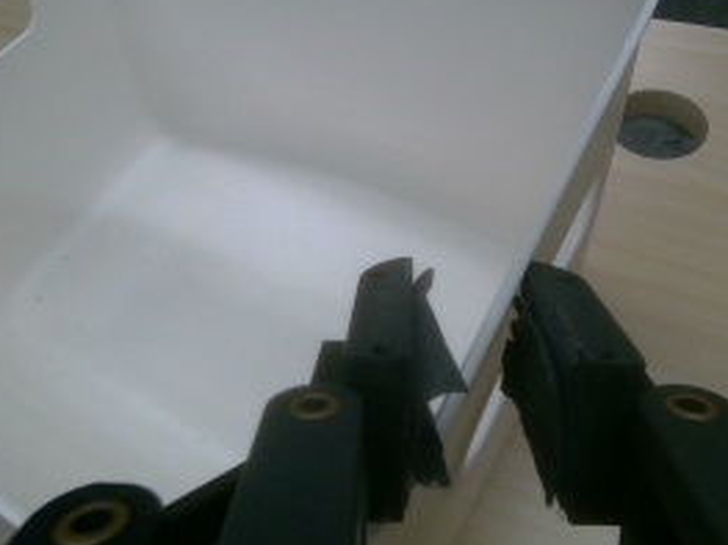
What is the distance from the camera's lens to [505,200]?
0.257 metres

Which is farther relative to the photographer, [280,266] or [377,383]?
[280,266]

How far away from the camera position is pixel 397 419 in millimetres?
73

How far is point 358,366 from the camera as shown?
0.245 feet

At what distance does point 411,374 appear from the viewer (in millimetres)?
76

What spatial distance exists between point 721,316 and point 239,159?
0.798 ft

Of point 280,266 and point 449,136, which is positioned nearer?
point 449,136

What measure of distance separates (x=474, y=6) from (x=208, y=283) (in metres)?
0.168

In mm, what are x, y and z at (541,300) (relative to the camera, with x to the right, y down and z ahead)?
(26, 4, 86)

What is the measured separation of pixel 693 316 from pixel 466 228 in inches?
4.11

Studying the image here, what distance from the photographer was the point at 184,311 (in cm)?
28.2

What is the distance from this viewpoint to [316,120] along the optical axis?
0.290m

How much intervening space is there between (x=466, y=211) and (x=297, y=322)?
91mm

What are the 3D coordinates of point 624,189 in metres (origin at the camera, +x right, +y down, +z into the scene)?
(0.126, -0.040, 0.281)

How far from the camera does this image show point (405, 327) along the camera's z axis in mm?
81

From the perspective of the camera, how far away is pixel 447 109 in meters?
0.247

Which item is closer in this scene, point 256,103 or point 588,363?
point 588,363
